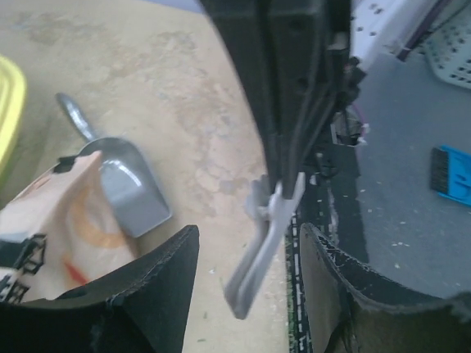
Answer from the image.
Operator: Measure the sideways offset of the bag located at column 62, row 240 from the jaws. (in cm)
Robot: Left 14.4 centimetres.
Operator: How far ahead along the tool axis is the bag from the TCP? (in cm)
Robot: Approximately 4.4 centimetres.
